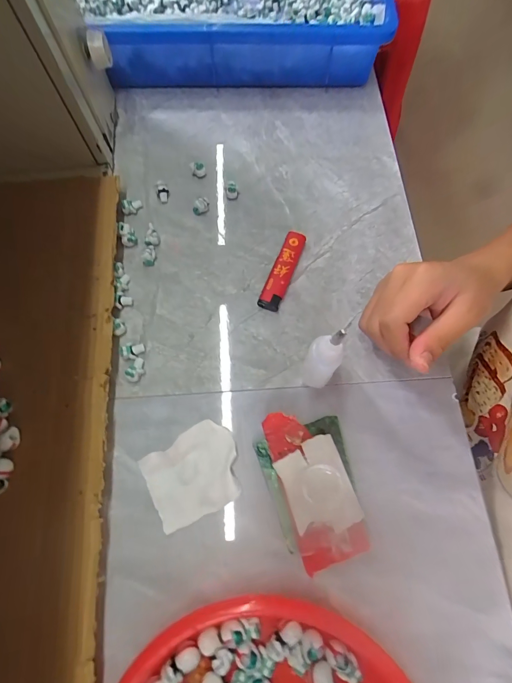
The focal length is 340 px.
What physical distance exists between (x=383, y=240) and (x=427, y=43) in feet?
3.89

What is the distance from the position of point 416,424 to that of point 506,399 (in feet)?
0.29

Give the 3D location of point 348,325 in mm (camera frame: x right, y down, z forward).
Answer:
(80, -14, 290)

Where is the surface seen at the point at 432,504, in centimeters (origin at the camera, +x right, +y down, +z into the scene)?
(12.8, 11.8, 24.4)

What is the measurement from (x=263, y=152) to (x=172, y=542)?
365mm

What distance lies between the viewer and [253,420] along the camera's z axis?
0.872 ft

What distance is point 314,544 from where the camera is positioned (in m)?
0.23

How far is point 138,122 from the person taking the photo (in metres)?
0.37

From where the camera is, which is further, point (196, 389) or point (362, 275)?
point (362, 275)

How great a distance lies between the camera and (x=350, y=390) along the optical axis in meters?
0.27

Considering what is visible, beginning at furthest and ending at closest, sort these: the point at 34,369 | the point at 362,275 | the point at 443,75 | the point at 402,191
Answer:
the point at 443,75 > the point at 402,191 > the point at 362,275 > the point at 34,369

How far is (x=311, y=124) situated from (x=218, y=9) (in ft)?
0.73

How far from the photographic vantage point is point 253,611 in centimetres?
20.1

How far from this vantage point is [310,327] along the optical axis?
0.957 feet

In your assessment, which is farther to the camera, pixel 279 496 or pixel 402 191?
pixel 402 191

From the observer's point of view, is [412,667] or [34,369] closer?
[412,667]

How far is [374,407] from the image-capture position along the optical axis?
26.9 cm

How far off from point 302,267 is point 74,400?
220mm

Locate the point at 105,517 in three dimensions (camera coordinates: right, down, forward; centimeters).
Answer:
(-10.4, 12.1, 23.1)

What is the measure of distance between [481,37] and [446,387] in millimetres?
1493

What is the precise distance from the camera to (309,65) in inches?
14.20

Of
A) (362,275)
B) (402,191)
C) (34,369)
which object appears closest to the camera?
(34,369)

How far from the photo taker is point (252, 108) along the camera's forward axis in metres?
0.37
